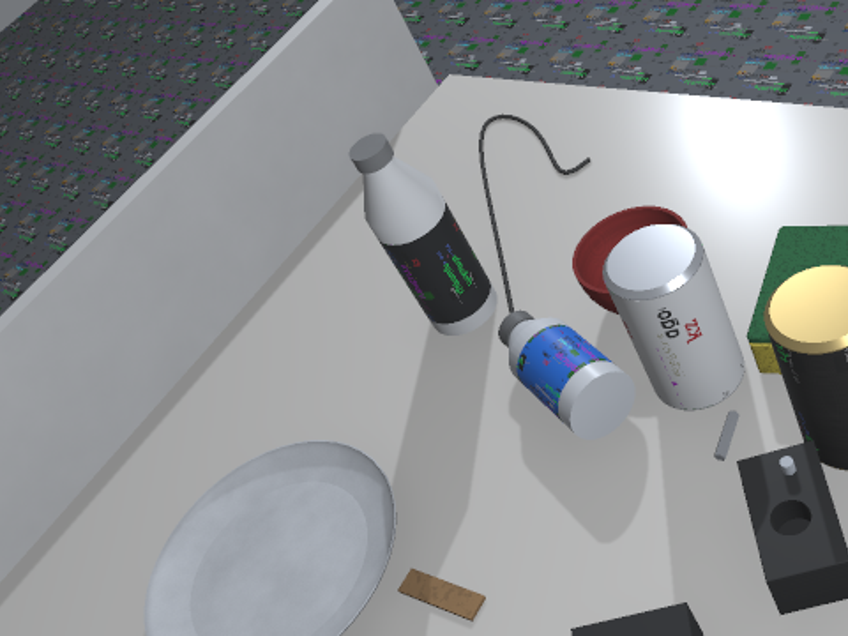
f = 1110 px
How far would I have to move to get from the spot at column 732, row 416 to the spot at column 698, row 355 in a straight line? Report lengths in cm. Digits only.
5
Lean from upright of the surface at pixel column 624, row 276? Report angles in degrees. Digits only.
89
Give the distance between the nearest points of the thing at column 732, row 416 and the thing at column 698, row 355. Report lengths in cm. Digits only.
1
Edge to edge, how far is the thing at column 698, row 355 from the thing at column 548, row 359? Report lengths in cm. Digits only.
1
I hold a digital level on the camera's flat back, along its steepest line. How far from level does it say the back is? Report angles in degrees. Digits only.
51
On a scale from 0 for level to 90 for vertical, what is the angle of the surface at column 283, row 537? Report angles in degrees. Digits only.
0
